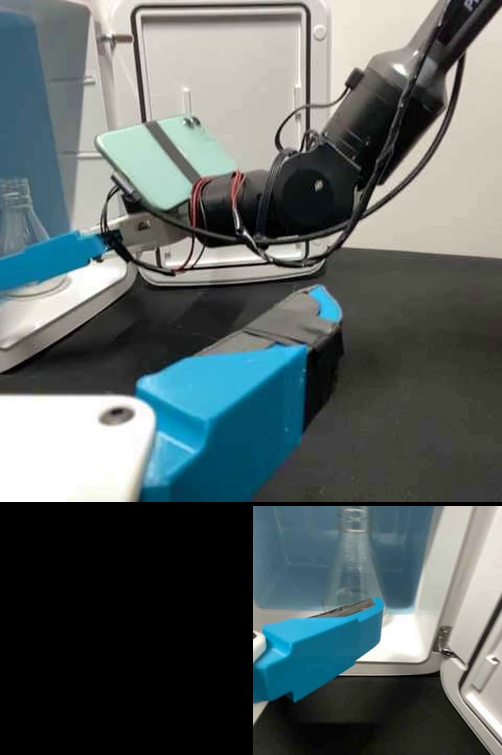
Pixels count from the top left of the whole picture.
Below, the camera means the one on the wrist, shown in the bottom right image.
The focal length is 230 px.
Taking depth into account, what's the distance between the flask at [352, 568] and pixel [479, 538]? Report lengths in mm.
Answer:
126mm.
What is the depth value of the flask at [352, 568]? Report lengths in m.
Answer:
0.237m.
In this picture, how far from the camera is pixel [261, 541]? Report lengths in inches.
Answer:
11.4in.
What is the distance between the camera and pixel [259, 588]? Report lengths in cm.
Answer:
29.2cm.
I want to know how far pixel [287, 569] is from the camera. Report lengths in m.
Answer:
0.357m.
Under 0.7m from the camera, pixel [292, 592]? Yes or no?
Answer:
Yes.
